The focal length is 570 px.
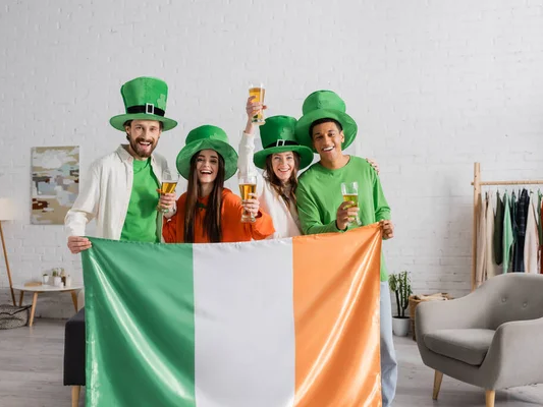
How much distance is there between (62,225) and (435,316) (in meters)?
4.48

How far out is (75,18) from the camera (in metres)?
6.45

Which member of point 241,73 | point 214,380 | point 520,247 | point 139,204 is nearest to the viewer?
point 214,380

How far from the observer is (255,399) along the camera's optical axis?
7.76 ft

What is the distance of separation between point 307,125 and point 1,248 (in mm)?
4988

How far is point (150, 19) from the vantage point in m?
6.26

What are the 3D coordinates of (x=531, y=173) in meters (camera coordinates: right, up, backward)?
(2.50, 0.29, -5.52)

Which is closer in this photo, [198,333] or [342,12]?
[198,333]

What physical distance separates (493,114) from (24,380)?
4.72 metres

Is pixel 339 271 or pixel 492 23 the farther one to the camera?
pixel 492 23

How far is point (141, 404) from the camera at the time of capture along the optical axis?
230cm

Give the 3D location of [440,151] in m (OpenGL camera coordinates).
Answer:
(1.67, 0.52, -5.67)

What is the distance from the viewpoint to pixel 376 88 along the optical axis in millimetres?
5781

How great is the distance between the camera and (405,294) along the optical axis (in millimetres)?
5527

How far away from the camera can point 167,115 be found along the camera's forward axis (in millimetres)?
6130

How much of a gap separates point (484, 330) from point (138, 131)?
246 centimetres

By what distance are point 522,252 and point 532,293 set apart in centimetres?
163

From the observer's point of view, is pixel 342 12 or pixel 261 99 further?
pixel 342 12

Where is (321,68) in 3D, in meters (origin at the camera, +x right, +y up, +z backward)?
(0.51, 1.39, -5.88)

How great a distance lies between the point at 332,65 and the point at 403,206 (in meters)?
1.61

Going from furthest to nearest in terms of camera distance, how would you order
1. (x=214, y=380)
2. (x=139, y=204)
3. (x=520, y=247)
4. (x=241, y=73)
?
(x=241, y=73) > (x=520, y=247) > (x=139, y=204) > (x=214, y=380)

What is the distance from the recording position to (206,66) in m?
6.12

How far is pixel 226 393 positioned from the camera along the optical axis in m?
2.35
